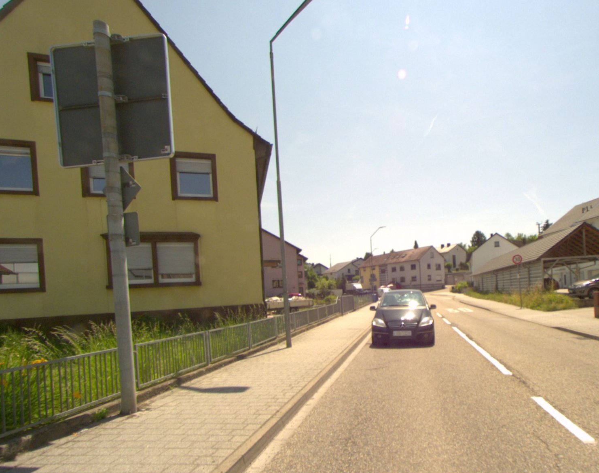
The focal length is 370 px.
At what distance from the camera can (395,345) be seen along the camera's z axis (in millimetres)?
9323

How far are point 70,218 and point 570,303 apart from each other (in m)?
21.2

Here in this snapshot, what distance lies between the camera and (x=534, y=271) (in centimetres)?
2263

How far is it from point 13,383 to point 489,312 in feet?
70.2

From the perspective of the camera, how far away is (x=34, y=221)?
13.0 m

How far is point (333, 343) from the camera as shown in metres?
10.9

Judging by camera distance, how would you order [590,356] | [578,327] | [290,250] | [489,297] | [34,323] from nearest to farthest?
[590,356] < [578,327] < [34,323] < [489,297] < [290,250]

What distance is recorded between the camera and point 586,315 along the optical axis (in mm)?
13846

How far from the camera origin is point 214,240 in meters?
13.5

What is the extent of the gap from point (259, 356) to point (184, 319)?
430 cm

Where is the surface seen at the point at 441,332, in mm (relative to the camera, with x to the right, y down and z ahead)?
(5282, 3538, 12656)

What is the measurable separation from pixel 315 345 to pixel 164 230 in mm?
6286

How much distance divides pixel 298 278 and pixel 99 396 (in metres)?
48.9

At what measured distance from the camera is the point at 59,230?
13003 millimetres

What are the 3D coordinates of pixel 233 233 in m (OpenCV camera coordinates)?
(-2.05, -0.01, 13.56)

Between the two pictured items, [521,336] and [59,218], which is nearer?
[521,336]

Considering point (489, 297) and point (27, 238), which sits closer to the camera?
point (27, 238)

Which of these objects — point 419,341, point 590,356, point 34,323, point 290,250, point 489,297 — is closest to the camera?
point 590,356

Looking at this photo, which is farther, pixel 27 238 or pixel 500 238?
pixel 500 238

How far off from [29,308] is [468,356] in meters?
12.6

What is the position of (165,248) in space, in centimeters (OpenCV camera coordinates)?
(-428, 52, 1378)

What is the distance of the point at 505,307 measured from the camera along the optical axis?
20995 millimetres

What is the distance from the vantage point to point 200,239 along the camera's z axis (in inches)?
528
